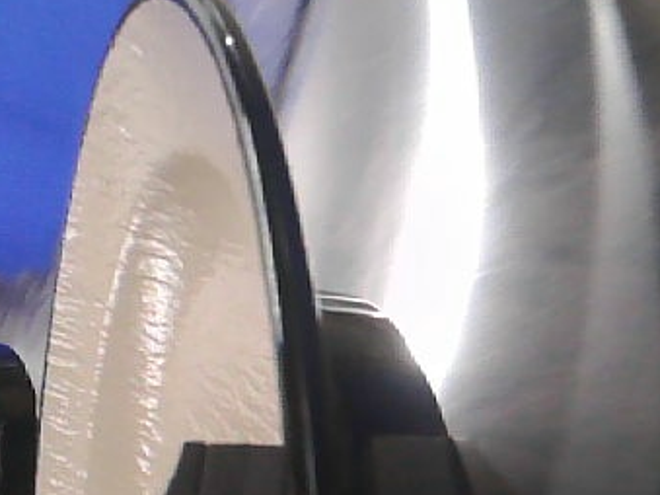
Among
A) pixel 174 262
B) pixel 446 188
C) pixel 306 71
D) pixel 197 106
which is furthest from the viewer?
pixel 306 71

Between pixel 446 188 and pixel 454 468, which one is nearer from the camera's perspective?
pixel 454 468

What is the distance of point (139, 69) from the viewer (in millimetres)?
217

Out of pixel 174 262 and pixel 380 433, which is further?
pixel 174 262

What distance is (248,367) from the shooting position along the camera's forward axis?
0.666ft

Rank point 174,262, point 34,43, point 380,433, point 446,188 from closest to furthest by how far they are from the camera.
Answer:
point 380,433, point 174,262, point 446,188, point 34,43

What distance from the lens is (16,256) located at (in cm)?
74.1

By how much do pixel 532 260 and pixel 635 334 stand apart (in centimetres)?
4.0

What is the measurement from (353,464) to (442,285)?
0.848 feet

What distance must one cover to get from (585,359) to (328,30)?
259 mm

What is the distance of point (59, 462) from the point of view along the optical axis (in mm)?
275

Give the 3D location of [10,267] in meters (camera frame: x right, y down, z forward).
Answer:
(-0.245, 0.016, 0.741)

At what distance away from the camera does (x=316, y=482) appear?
0.308 ft

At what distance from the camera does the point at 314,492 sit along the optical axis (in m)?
0.093

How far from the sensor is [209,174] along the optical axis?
214 millimetres

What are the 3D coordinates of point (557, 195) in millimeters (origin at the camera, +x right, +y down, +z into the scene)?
(75, -17, 319)

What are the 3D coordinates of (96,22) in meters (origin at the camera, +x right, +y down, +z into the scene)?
(-0.180, -0.174, 0.746)

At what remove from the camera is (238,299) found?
210 millimetres

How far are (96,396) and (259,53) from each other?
1.025 ft

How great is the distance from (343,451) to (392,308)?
289mm

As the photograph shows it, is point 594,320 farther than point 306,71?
No

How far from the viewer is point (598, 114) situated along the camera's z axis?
12.54 inches

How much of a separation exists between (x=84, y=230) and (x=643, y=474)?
17.7 cm
